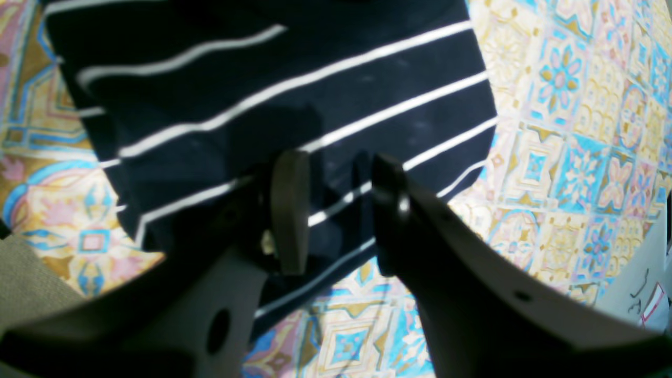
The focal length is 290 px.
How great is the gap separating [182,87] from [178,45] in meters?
0.021

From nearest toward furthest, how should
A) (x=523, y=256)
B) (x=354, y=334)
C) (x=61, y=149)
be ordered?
(x=61, y=149), (x=354, y=334), (x=523, y=256)

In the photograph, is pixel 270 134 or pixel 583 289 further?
pixel 583 289

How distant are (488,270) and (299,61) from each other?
15.6 cm

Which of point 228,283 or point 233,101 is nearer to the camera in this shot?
point 228,283

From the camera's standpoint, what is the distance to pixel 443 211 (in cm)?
8.3

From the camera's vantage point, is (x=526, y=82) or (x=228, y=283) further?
(x=526, y=82)

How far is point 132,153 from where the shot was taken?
0.147 m

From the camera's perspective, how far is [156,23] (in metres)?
0.146

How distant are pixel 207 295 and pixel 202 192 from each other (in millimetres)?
104

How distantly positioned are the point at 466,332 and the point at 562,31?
353mm

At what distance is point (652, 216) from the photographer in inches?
17.58

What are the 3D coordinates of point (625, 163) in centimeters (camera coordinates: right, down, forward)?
(38.8, -3.6, 38.2)

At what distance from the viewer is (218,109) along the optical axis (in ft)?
0.525

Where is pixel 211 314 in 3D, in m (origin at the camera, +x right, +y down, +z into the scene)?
(-0.029, 0.029, 0.067)

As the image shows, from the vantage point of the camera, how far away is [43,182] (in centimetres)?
14.2

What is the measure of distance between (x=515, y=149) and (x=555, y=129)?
65 mm

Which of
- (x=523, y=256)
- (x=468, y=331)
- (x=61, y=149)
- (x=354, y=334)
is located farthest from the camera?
(x=523, y=256)

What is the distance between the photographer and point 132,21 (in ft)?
0.467

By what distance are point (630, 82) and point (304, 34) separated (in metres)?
0.436

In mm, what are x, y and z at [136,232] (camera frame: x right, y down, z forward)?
(-111, 24, 159)

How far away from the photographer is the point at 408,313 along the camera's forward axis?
264mm

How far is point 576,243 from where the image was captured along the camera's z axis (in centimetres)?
36.2
